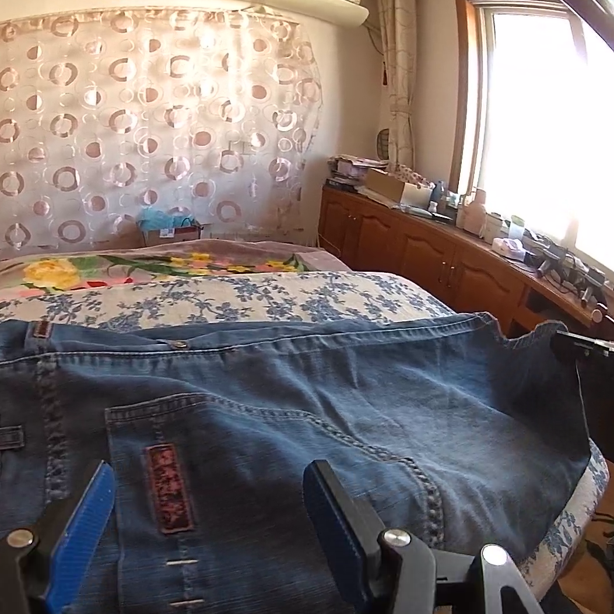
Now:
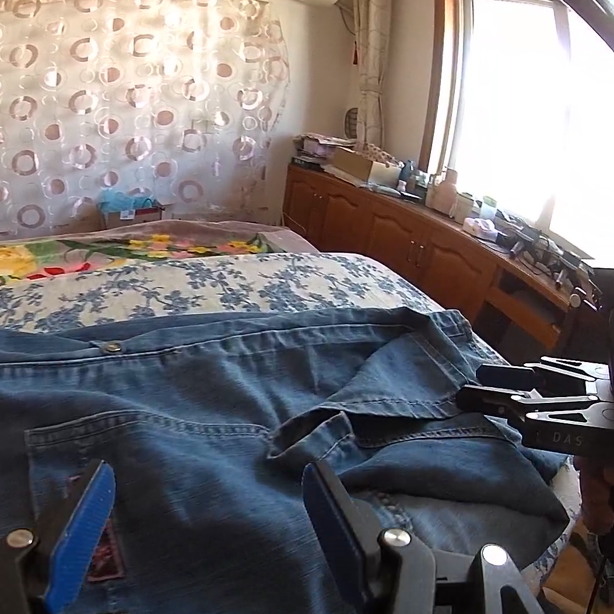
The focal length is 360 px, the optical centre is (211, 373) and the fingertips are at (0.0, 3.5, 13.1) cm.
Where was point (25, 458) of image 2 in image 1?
[105, 432]
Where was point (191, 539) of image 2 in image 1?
[252, 497]
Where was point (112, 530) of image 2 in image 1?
[185, 489]
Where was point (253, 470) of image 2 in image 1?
[303, 443]
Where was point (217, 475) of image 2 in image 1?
[274, 444]
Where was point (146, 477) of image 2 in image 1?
[214, 445]
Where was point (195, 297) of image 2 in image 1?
[243, 308]
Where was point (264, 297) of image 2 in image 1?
[306, 310]
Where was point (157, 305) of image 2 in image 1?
[209, 314]
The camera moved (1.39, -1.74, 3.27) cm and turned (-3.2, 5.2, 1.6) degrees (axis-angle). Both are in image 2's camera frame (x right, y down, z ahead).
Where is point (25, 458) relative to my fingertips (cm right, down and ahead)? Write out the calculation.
In image 1: (105, 432)
Lens distortion: too large to triangulate
Depth by eye ≈ 15.4 cm
Right of the camera ≈ -9.0 cm
Down from the camera ≈ 4.1 cm
From the fingertips = (right, down, depth) − fingertips = (-9.0, 4.1, 15.4) − (0.0, 3.5, 13.1) = (-9.0, 0.6, 2.3) cm
Between the fingers? no
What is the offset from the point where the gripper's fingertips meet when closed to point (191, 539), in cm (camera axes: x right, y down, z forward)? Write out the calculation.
In image 1: (252, 497)
Lens distortion: too large to triangulate
Depth by eye ≈ 12.7 cm
Right of the camera ≈ -0.8 cm
Down from the camera ≈ 6.3 cm
From the fingertips = (right, down, depth) − fingertips = (-0.8, 6.3, 12.7) − (0.0, 3.5, 13.1) = (-0.8, 2.8, -0.4) cm
Between the fingers? no
